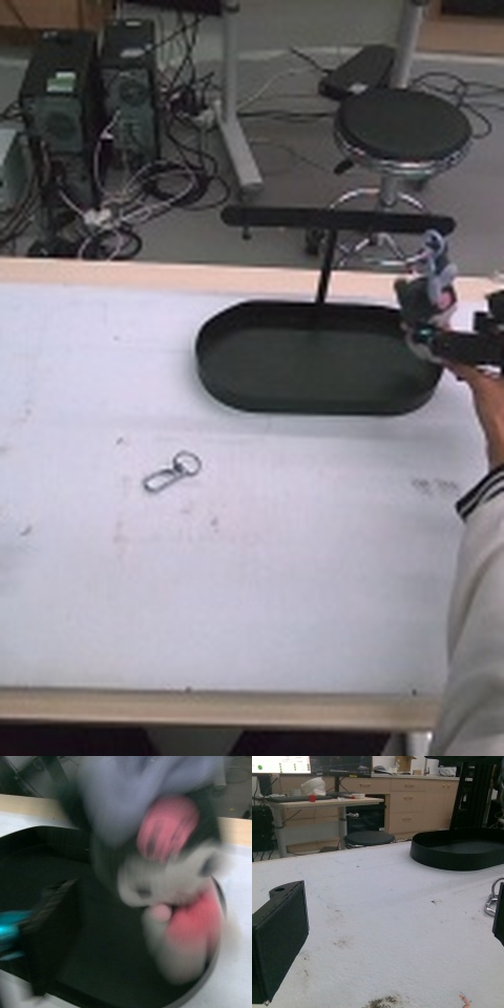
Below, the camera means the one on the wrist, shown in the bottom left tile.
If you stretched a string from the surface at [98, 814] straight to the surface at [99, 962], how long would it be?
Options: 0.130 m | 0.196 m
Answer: 0.130 m
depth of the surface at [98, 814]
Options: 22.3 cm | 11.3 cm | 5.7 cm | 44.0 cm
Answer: 11.3 cm
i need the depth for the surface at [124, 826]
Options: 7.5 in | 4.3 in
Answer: 4.3 in
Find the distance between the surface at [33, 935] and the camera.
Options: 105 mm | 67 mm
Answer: 67 mm
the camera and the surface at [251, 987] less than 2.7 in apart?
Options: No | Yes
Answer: No
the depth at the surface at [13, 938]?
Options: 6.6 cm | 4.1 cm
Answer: 6.6 cm
